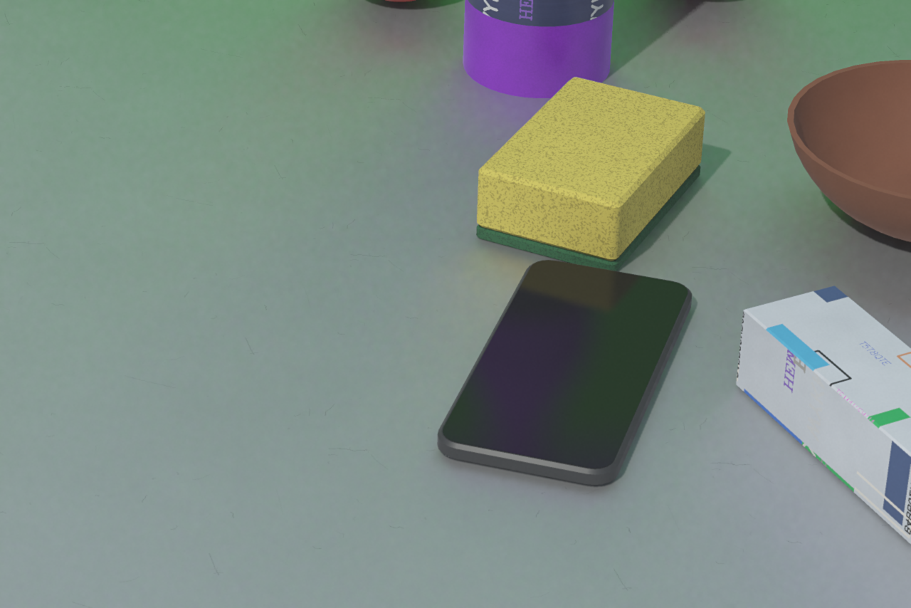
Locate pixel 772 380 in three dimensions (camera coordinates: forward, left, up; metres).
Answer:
(1.143, -0.131, -0.032)

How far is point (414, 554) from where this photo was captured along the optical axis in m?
1.06

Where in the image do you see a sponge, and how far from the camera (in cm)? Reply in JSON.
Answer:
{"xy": [590, 174], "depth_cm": 125.0}

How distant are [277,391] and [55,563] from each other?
0.477 ft

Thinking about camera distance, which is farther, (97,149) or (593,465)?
(97,149)

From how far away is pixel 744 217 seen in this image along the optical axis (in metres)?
1.29

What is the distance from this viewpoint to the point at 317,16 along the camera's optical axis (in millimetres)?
1466

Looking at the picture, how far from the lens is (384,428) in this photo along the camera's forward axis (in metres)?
1.14

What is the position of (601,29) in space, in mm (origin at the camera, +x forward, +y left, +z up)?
(1390, -73, 138)

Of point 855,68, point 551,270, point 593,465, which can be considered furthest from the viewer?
point 855,68

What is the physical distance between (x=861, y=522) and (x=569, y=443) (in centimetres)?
12.1

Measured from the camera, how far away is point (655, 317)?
1201mm

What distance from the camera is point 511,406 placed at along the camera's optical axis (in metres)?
1.14

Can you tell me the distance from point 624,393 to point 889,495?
4.94 inches

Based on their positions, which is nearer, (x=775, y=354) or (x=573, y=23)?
(x=775, y=354)

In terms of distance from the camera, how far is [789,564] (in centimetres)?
106.5

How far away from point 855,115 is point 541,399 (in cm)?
28.1

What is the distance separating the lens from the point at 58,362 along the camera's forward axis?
1.17 m
